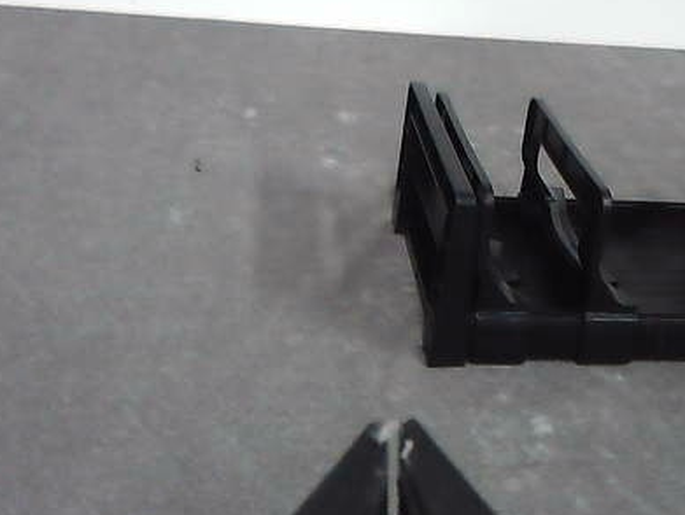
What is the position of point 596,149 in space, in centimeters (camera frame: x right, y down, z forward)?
(17.3, -7.3, 53.2)

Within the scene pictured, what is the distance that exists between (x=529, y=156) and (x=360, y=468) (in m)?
0.314

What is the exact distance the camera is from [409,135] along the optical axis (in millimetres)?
389

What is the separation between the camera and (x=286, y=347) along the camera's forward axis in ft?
1.086

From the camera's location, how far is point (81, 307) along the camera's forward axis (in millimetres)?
345

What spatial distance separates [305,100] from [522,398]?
12.39 inches

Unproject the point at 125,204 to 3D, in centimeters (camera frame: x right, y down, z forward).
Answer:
(-11.2, -2.8, 42.0)

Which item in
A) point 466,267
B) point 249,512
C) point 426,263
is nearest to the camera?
point 249,512

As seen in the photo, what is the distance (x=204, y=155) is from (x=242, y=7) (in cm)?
28.2

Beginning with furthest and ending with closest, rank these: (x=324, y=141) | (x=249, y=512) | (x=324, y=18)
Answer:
(x=324, y=18) → (x=324, y=141) → (x=249, y=512)

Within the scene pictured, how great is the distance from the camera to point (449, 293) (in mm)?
312

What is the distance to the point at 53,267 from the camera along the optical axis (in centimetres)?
36.7

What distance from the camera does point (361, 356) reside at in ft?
1.078

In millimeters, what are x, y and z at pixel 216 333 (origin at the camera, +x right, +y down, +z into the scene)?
(-52, 32, 336)

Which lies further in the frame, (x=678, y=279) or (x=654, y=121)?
(x=654, y=121)

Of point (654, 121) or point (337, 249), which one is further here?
point (654, 121)

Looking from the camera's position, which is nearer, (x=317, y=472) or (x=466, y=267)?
(x=317, y=472)

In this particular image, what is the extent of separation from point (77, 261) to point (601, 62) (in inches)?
20.01

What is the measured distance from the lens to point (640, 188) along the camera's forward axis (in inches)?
19.14

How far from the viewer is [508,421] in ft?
0.992

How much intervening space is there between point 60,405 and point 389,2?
526mm

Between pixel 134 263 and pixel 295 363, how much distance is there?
10.1 centimetres

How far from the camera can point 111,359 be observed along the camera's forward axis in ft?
1.041
